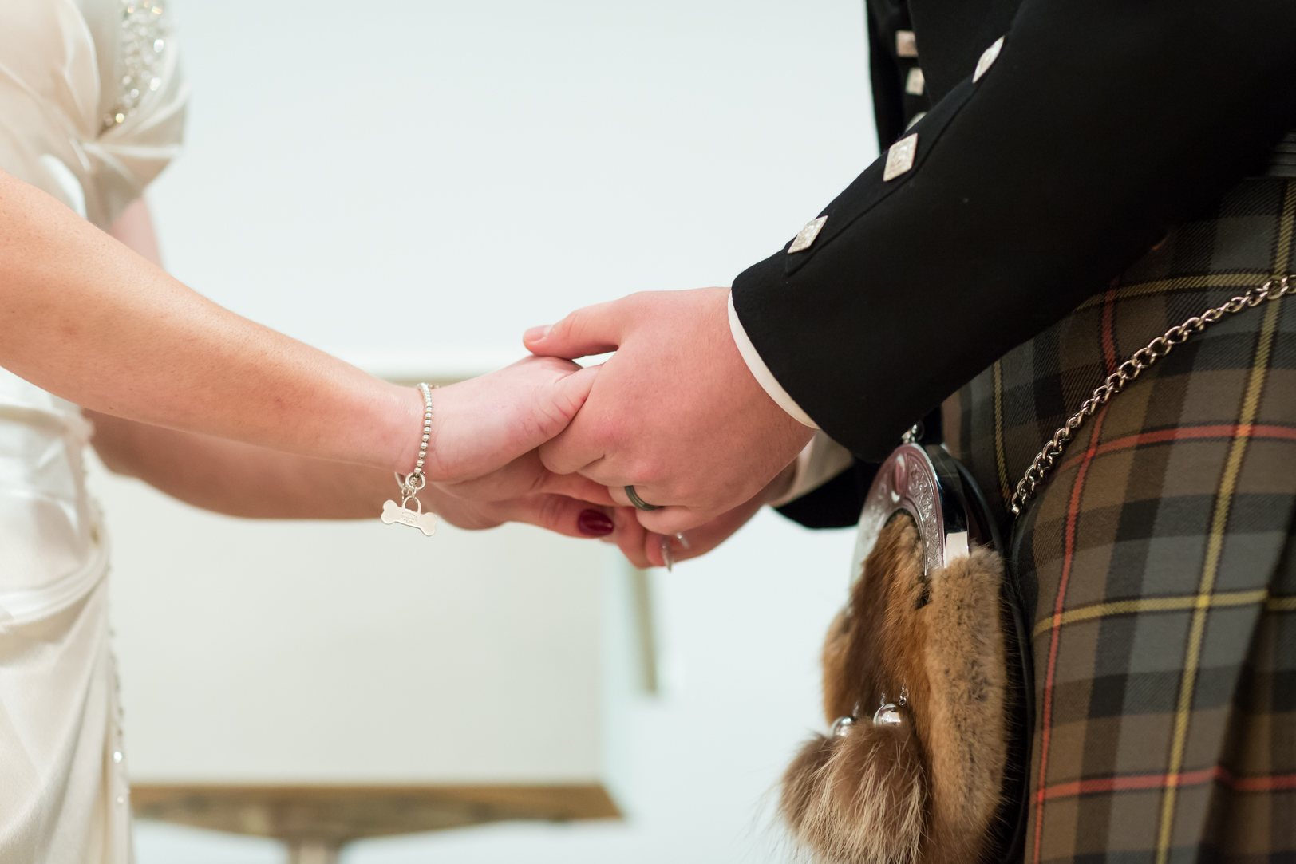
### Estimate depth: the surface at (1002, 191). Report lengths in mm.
646

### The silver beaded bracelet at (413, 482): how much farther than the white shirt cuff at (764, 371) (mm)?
121

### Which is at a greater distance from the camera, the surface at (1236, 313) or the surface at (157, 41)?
surface at (157, 41)

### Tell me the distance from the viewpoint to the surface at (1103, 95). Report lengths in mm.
630

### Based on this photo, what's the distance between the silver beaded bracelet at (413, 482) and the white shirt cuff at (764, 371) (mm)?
258

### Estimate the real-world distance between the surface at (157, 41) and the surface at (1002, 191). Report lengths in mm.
655

